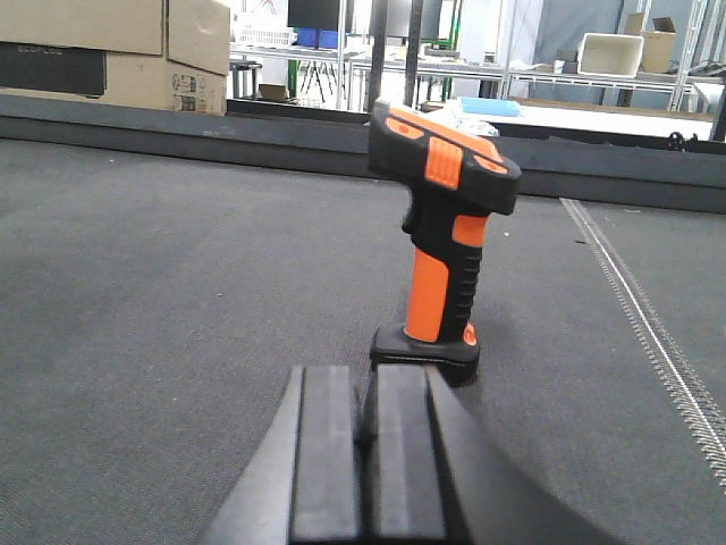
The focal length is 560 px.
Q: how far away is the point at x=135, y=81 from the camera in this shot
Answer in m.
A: Looks like 0.966 m.
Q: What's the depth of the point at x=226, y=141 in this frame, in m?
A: It's 0.944 m away.
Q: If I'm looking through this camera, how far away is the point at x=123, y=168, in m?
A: Its depth is about 0.883 m.
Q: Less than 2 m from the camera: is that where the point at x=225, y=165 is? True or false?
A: True.
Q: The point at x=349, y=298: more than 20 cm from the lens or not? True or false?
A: True.
